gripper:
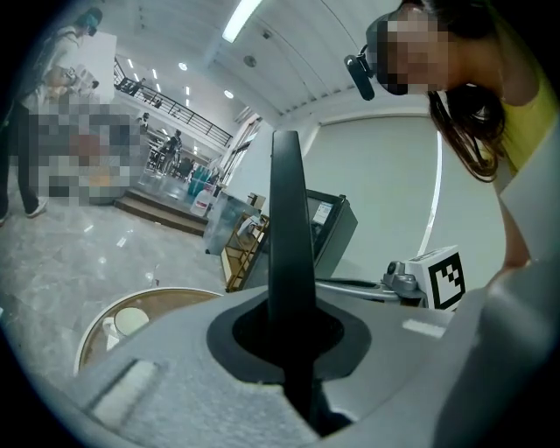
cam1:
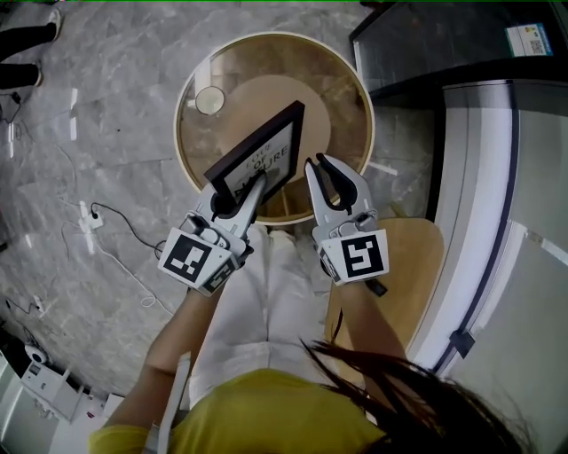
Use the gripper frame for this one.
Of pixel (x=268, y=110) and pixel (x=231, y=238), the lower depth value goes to pixel (x=231, y=238).
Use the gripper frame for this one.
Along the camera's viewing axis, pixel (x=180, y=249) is 1.29 m out.
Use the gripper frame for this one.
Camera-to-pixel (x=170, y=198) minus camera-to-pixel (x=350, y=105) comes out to 0.66 m.
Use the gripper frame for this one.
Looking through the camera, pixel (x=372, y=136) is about 1.26 m away.
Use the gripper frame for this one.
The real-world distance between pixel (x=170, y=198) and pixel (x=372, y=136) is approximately 3.37 m.
